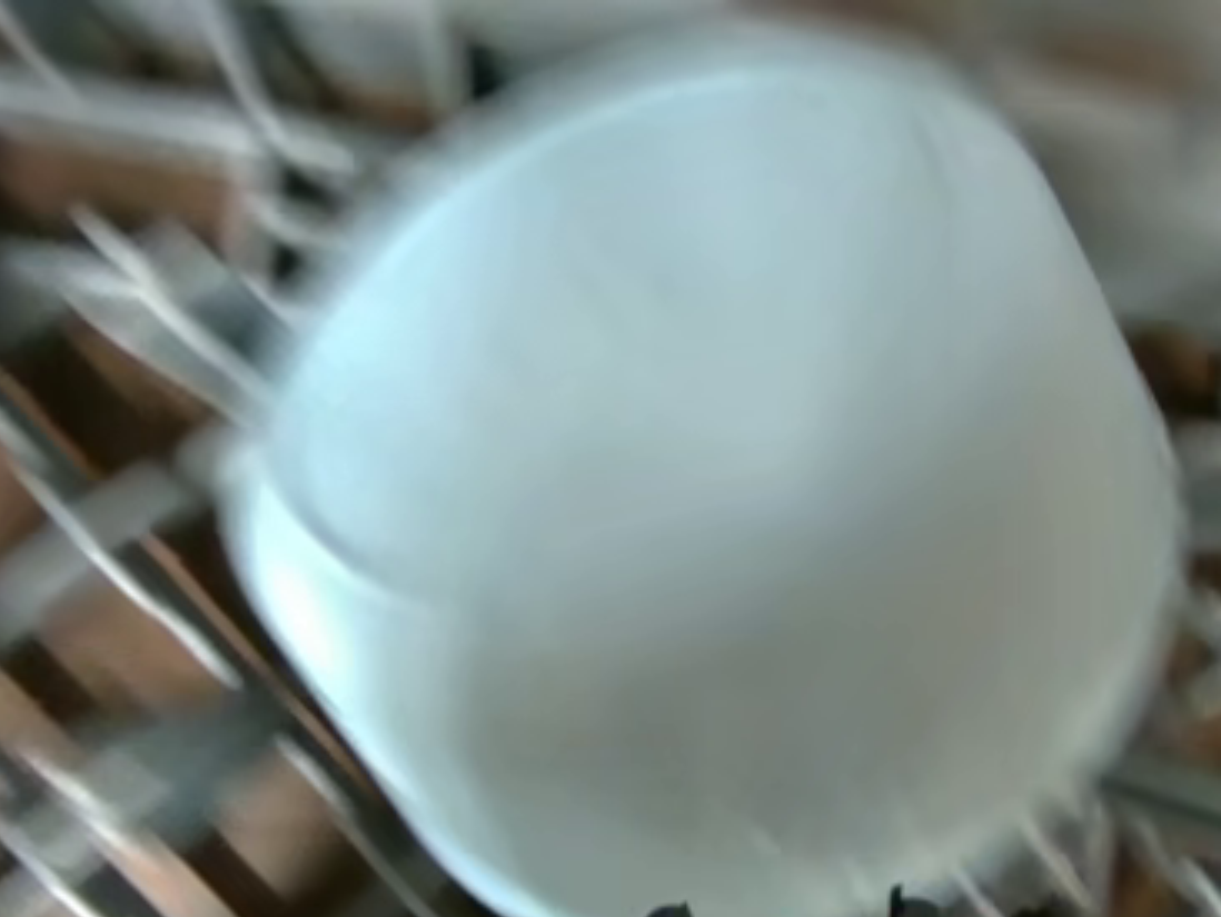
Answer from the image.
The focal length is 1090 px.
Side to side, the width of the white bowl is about 10.0 centimetres.
